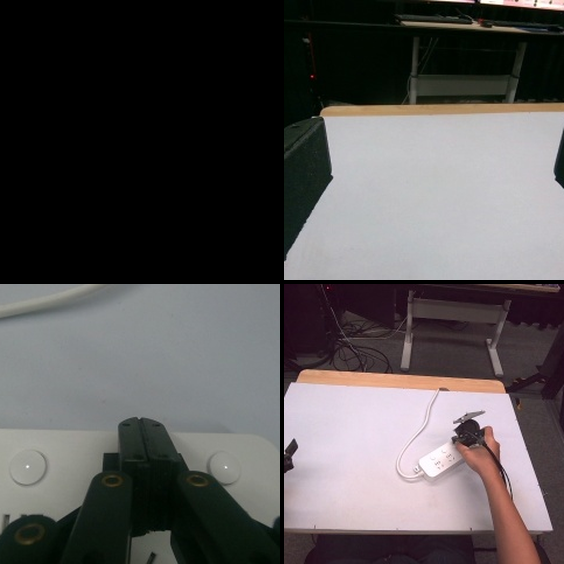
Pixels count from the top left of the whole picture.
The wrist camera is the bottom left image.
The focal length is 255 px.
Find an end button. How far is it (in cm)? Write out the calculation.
Position in the image: (223, 464)
Endpoints: (211, 456), (237, 478)
Size in pixels = sqrt((237 - 211)**2 + (478 - 456)**2) = 34 px
True size ~ 1.5 cm
Depth = focal length * true size / size in pixels = 255 * 1.5 / 34 = 11.2 cm
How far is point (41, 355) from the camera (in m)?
0.162
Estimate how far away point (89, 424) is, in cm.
14.9
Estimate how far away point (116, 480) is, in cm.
7.1
